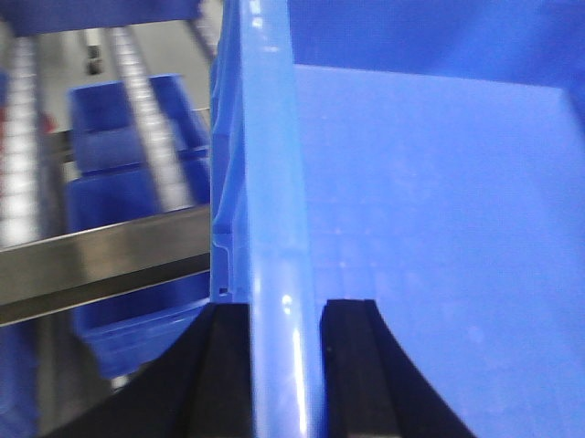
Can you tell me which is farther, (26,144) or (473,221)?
(26,144)

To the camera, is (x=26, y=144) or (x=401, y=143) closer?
(x=401, y=143)

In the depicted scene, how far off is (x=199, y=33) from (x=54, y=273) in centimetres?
46.9

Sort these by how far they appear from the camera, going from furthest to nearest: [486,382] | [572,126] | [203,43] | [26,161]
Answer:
[203,43]
[26,161]
[572,126]
[486,382]

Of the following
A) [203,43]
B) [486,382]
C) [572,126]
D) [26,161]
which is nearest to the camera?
[486,382]

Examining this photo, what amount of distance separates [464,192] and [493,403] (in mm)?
137

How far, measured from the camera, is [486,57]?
34.8cm

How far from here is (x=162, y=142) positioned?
57.5 cm

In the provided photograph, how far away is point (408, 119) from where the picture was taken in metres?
0.33

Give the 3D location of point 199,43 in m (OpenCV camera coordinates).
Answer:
(-0.130, -0.247, 0.722)

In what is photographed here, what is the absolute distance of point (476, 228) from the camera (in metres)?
0.31

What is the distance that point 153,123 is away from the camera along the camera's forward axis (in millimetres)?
611

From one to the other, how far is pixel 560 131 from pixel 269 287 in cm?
37.0

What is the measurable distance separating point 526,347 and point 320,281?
0.14 m

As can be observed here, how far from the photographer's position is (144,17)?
0.77 meters

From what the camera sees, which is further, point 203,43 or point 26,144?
point 203,43

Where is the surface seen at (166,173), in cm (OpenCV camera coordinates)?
(-13.3, -2.8, 52.5)

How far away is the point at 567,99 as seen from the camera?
392 mm

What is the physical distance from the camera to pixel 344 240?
284mm

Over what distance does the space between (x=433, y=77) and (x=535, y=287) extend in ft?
0.57

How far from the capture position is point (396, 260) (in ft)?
0.94

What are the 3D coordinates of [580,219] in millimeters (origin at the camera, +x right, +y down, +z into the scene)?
(207, 15, 316)

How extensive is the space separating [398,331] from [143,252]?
0.849 ft
